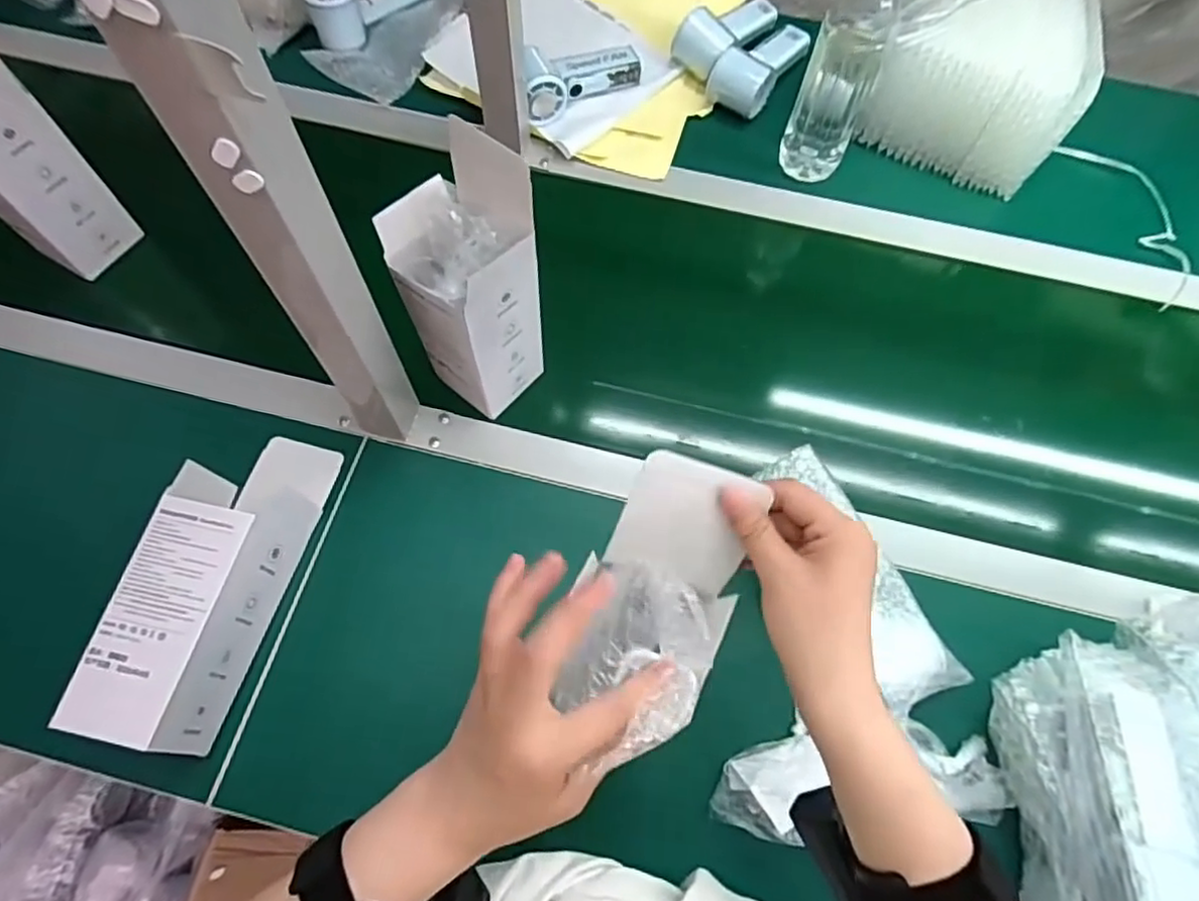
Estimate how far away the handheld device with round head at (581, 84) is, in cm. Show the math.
Endpoints: (524, 81), (640, 81)
Physical span ≈ 12.6 cm
Span in pixels = 640 - 524 = 116 px
Focal length ≈ 670 px
Depth = focal length * physical span / span in pixels = 670 * 12.6 / 116 = 72.8 cm
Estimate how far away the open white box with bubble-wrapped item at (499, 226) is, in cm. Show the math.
Endpoints: (455, 117), (479, 412)
Physical span ≈ 22.7 cm
Span in pixels = sqrt((479 - 455)^2 + (412 - 117)^2) = 296 px
Depth = focal length * physical span / span in pixels = 670 * 22.7 / 296 = 51.4 cm
